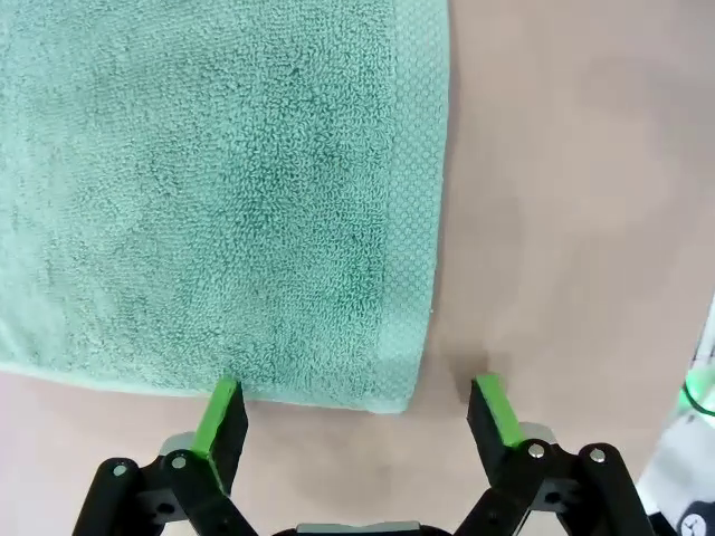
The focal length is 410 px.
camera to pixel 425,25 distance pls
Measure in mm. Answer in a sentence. It's about 105 millimetres away.
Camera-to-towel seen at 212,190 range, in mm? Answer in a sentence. The depth is 124 millimetres.
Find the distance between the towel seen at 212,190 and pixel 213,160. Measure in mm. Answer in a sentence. The distance is about 10 millimetres.
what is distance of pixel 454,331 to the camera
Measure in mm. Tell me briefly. Somewhere near 138 millimetres.
